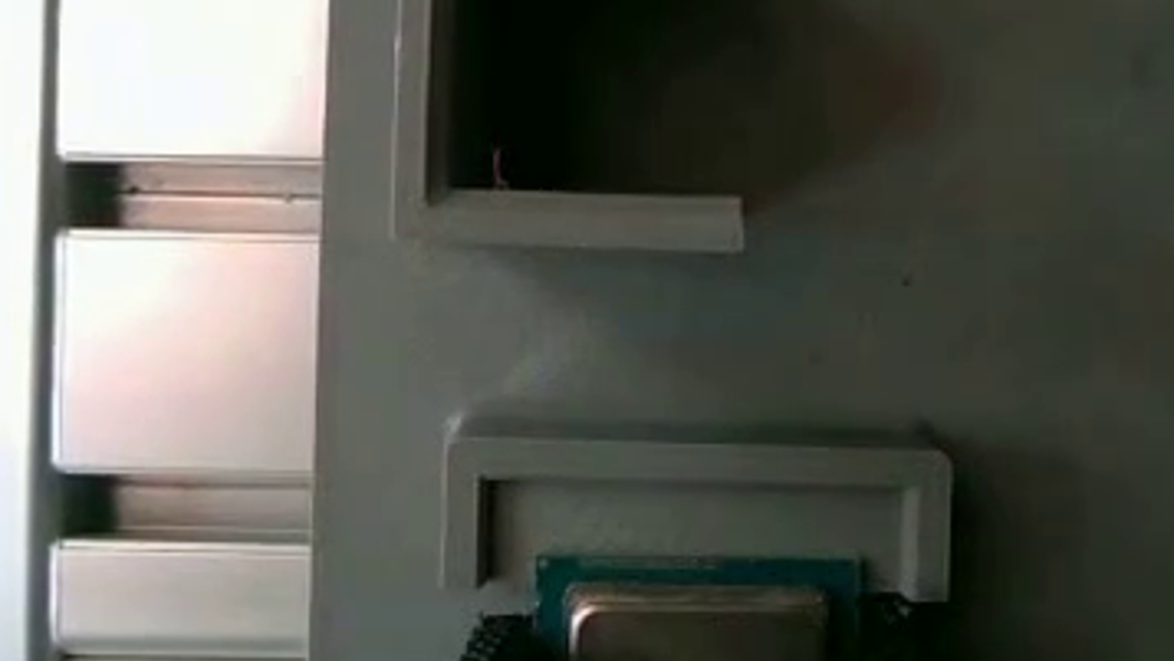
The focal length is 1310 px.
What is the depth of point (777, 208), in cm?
16.2
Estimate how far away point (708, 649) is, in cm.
14.6
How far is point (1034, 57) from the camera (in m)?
0.162
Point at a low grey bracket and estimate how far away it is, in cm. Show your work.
Location: (623, 481)
Edges: (446, 501), (949, 514)
Size in the image = sqrt((949 - 446)^2 + (514 - 501)^2) = 503 px
Physical size ≈ 5.8 cm
Distance = focal length * physical size / size in the image = 1310 * 5.8 / 503 = 15.1 cm
